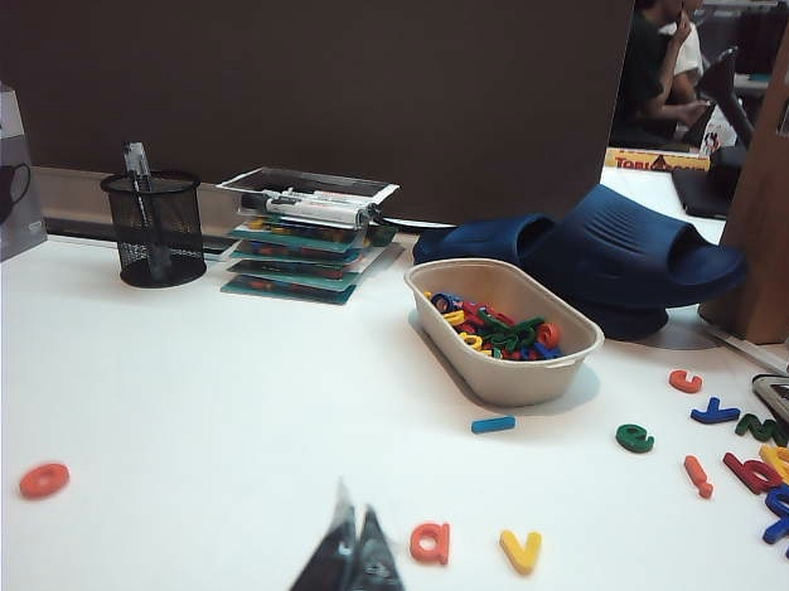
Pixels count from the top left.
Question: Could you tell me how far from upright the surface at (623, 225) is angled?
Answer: ~63 degrees

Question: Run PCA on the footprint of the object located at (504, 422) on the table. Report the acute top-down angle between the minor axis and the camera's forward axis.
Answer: ~10 degrees

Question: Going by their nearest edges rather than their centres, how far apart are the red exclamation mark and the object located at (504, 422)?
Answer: ~10.8 centimeters

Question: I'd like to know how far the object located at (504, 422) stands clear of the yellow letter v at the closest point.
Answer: ~8.8 centimeters

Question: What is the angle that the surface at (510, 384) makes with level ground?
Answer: ~70 degrees

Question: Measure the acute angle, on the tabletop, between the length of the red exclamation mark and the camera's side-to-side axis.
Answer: ~86 degrees

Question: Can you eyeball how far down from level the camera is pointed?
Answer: ~26 degrees

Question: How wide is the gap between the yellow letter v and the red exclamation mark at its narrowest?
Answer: ~11.3 centimeters

